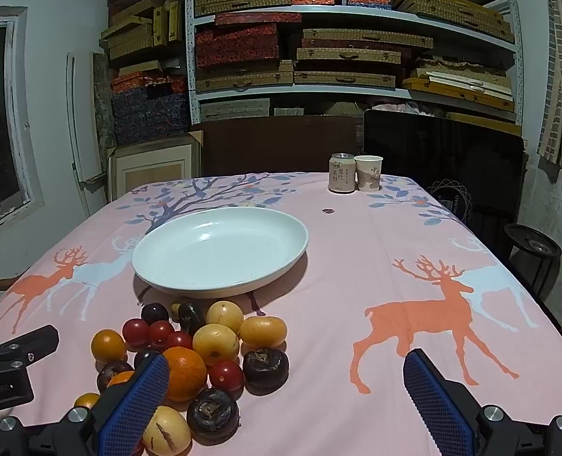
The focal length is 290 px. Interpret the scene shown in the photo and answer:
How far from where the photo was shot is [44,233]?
1.168 metres

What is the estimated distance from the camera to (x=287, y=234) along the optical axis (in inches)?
17.87

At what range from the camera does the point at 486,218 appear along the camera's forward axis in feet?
4.595

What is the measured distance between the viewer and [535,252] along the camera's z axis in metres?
0.991

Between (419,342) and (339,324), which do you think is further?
(339,324)

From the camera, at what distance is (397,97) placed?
1377 millimetres

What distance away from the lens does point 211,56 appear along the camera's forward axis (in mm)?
1298

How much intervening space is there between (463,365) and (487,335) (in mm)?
61

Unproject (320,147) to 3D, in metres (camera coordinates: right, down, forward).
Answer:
(0.202, -0.432, 1.495)

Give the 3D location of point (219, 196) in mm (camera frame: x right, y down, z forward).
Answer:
(-149, -78, 703)

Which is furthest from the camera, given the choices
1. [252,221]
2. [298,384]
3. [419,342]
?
[252,221]

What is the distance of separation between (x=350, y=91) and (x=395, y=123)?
0.946 ft

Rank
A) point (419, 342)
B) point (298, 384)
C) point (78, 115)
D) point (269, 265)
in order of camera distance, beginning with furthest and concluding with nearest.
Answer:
1. point (78, 115)
2. point (269, 265)
3. point (419, 342)
4. point (298, 384)

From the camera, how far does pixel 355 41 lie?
4.330 feet

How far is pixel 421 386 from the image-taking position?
0.268 feet

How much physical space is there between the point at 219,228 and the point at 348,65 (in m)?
1.298

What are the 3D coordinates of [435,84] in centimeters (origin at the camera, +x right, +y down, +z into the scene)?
(78.6, -78.4, 124.1)

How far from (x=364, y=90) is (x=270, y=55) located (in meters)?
0.511

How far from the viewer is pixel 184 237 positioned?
0.478 m

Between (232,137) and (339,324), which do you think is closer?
(339,324)

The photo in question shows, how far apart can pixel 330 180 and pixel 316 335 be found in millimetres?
493

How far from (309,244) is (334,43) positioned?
138.5 centimetres

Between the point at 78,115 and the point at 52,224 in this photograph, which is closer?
the point at 52,224
